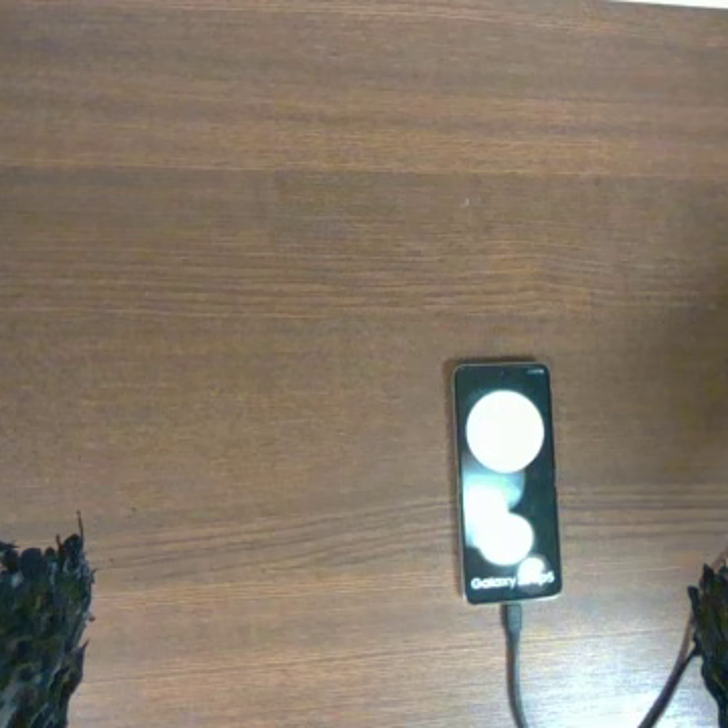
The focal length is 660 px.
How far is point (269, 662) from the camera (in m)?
0.428
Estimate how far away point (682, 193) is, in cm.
51.3
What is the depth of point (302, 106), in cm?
46.9
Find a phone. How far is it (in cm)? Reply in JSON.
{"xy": [510, 547], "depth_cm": 45.6}
